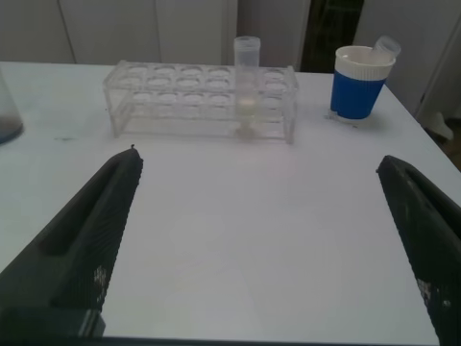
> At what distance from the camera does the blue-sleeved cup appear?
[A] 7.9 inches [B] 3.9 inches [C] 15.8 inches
C
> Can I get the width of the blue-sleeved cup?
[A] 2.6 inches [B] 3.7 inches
A
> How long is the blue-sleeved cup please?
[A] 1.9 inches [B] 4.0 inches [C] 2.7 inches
B
